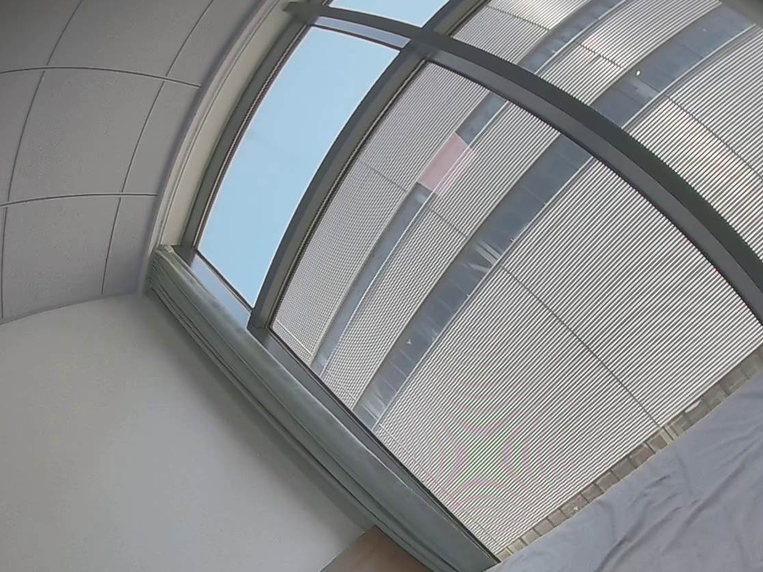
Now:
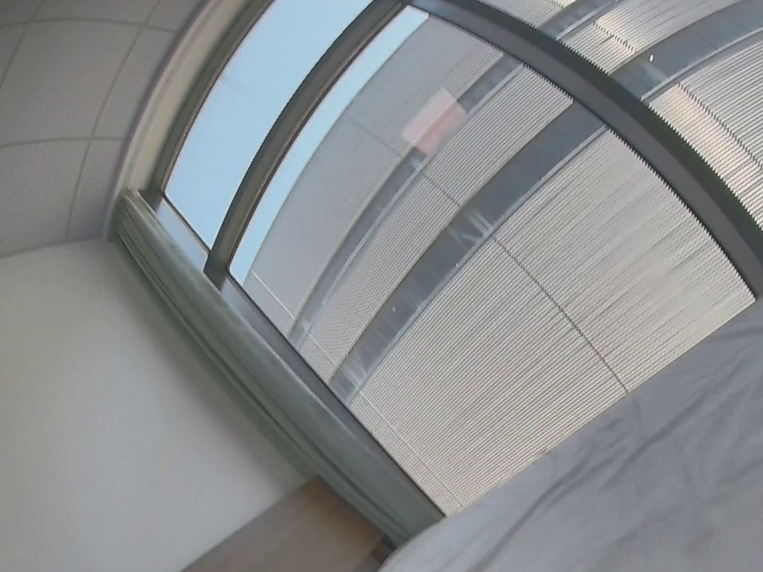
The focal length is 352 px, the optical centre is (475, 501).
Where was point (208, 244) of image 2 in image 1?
[249, 301]
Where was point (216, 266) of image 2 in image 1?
[260, 324]
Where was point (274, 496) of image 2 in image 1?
[337, 548]
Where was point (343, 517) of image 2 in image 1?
[401, 564]
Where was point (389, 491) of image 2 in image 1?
[445, 539]
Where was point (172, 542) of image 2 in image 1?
out of view
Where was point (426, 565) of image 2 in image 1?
out of view
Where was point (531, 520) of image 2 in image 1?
out of view
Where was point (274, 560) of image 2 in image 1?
out of view
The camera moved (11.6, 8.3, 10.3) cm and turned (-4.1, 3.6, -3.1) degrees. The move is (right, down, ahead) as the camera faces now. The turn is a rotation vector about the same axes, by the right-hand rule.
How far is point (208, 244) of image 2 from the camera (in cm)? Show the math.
Match in image 1: (249, 301)
Lens distortion: too large to triangulate
Estimated depth ≈ 126.4 cm
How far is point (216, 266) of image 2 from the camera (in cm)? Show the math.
Match in image 1: (260, 324)
Lens distortion: too large to triangulate
Estimated depth ≈ 125.6 cm
